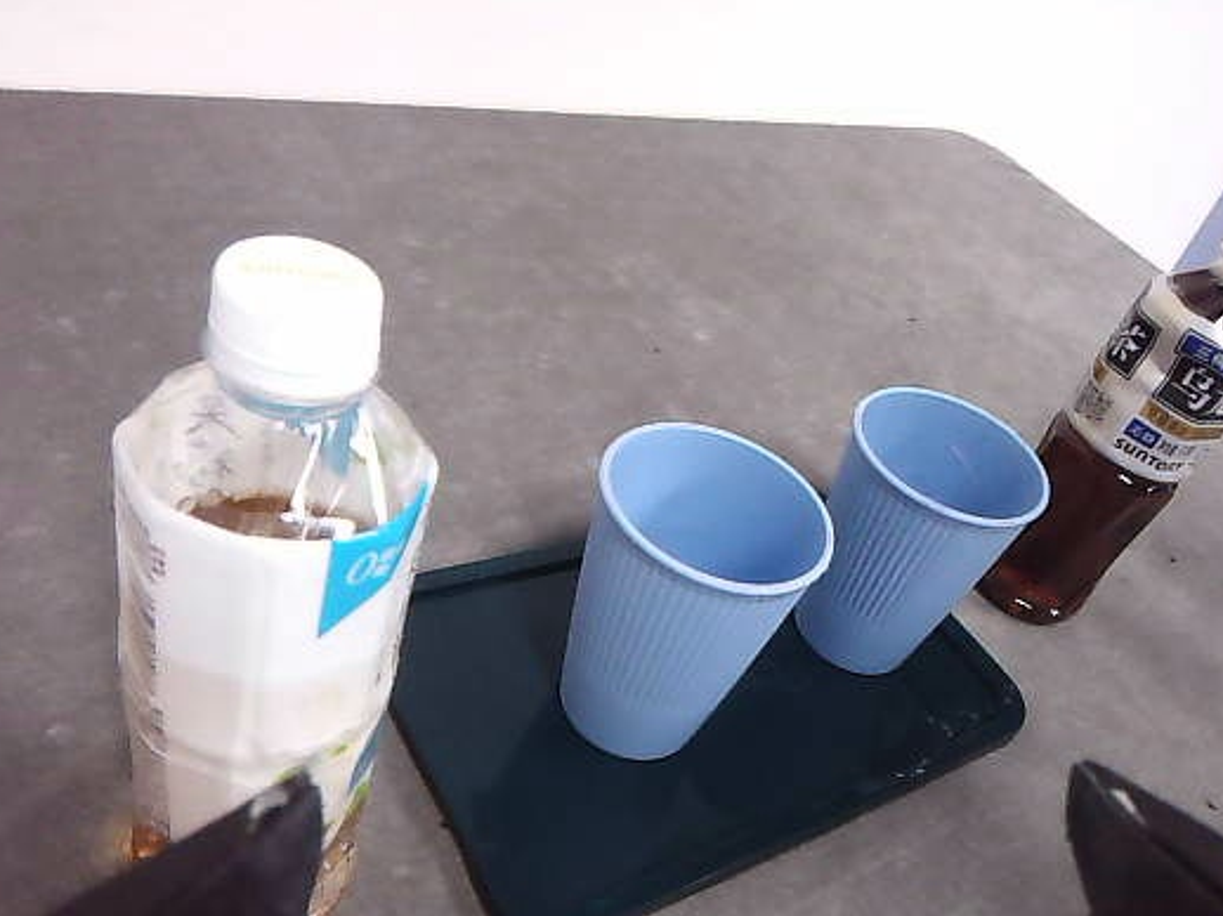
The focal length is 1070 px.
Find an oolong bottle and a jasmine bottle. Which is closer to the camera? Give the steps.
Oolong bottle: pixel (1153, 435), depth ≈ 45.8 cm
Jasmine bottle: pixel (267, 567), depth ≈ 20.6 cm
Compare the depths: 20.6 < 45.8
Answer: jasmine bottle
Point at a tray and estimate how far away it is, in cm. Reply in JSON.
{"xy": [870, 730], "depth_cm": 45.3}
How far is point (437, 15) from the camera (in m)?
0.719
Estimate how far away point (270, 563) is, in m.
0.205
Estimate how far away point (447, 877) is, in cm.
35.1
